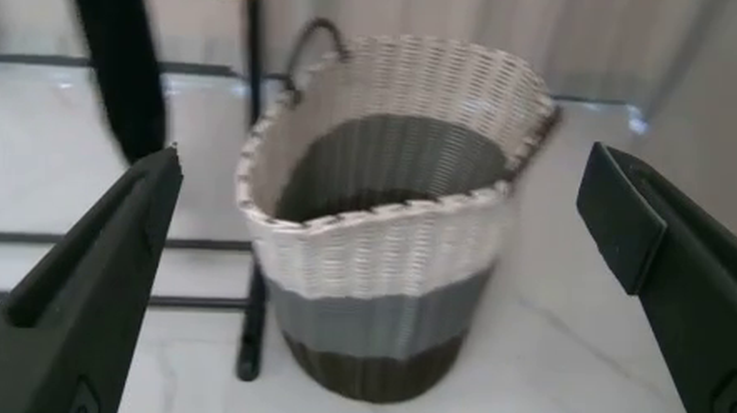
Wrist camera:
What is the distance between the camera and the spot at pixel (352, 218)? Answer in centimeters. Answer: 51.9cm
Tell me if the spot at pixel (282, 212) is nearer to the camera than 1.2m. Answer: yep
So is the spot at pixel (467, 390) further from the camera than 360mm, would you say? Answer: yep
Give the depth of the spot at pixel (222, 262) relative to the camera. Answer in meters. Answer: 1.034m
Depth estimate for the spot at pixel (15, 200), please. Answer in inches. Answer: 42.6in
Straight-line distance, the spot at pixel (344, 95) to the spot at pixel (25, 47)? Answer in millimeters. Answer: 1201mm
